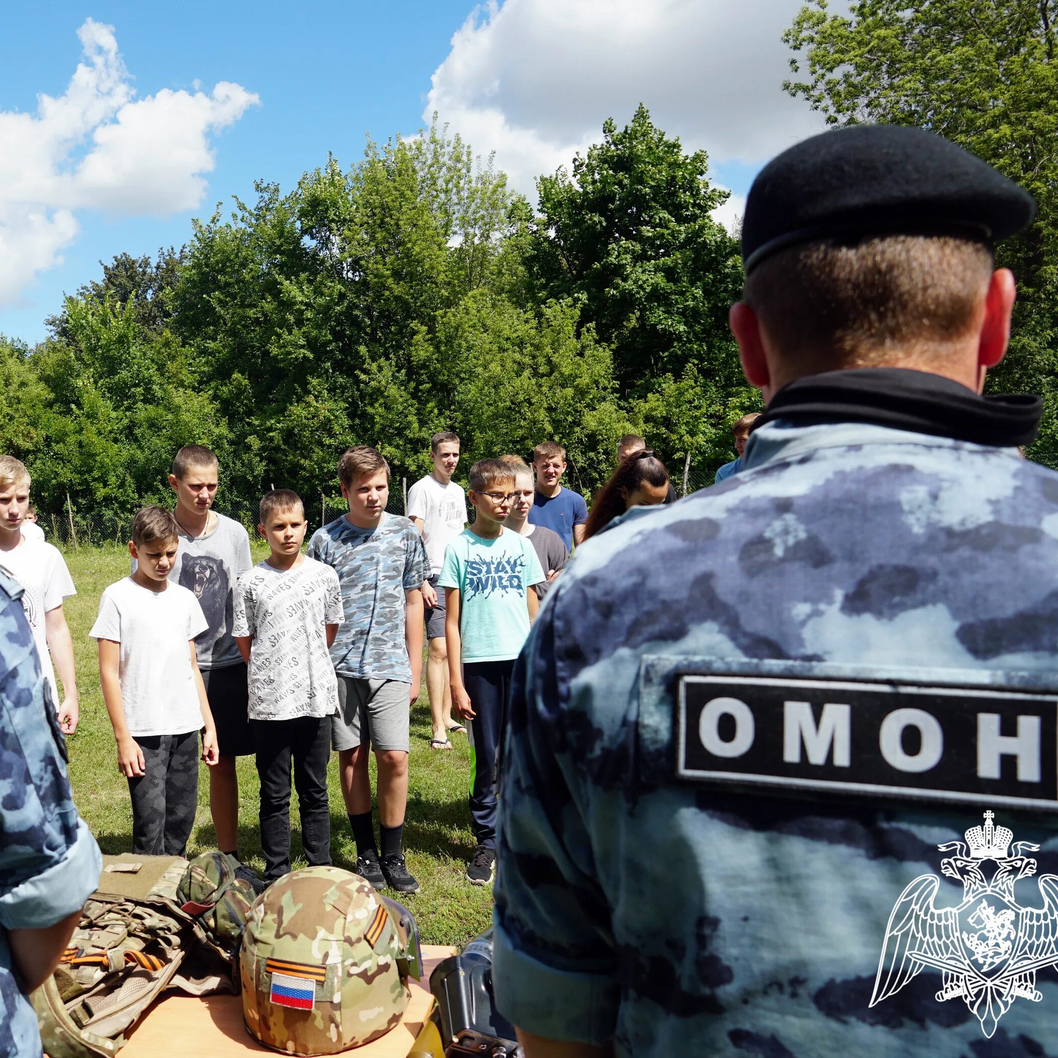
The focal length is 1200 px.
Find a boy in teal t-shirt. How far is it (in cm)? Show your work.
Pixel: (486, 636)
Endpoints: (480, 882), (492, 459)
Size in the image = √((492 − 480)² + (882 − 459)²) = 423 px
Real size ≈ 171.8 cm
Distance = focal length × real size ÷ size in the image = 1200 × 171.8 ÷ 423 = 487.4 cm
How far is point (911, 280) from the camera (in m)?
1.738
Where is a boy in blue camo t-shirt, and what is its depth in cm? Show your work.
Pixel: (374, 655)
Endpoints: (368, 446), (383, 886)
Size in the image = √((383 − 368)² + (886 − 446)²) = 440 px
Real size ≈ 173.6 cm
Distance = focal length × real size ÷ size in the image = 1200 × 173.6 ÷ 440 = 473.5 cm
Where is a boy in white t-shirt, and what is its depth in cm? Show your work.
Pixel: (290, 680)
Endpoints: (284, 488), (287, 871)
Size in the image = √((287 − 284)² + (871 − 488)²) = 383 px
Real size ≈ 144.2 cm
Distance = focal length × real size ÷ size in the image = 1200 × 144.2 ÷ 383 = 451.8 cm
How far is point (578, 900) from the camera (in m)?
1.818
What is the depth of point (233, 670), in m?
4.729
